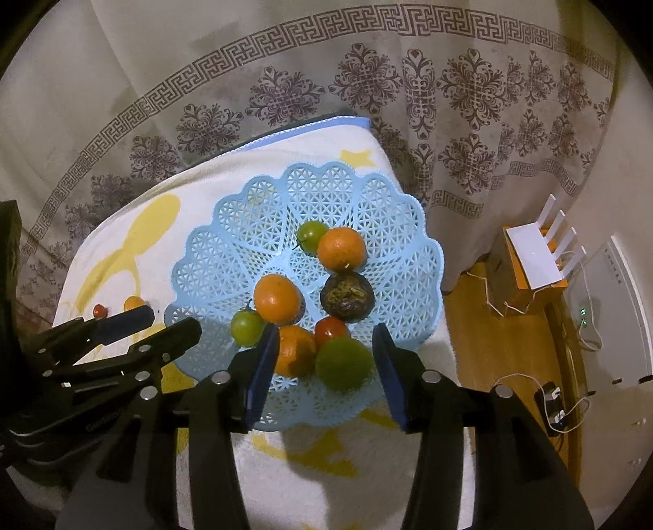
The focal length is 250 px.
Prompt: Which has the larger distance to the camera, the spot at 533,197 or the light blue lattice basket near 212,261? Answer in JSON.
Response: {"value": "spot at 533,197"}

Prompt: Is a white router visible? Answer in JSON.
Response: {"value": true}

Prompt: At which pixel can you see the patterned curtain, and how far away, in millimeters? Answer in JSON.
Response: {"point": [367, 82], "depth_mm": 347}

